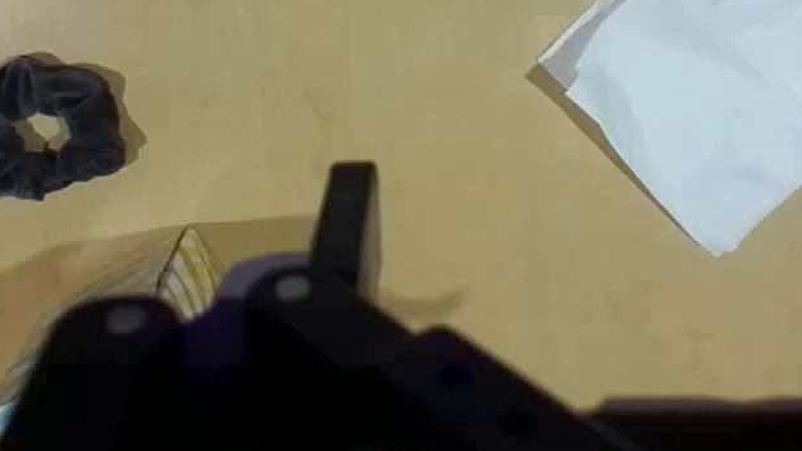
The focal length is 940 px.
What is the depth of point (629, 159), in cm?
64.5
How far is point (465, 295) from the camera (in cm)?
68.2
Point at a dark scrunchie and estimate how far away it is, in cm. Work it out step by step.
Pixel: (31, 86)
Opposite edges: (10, 61), (57, 190)
Size in pixels = sqrt((57 - 10)^2 + (190 - 61)^2) = 137 px
Real size: about 8.6 cm
Distance = focal length * real size / size in pixels = 940 * 8.6 / 137 = 59.0 cm
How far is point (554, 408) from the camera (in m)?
0.088
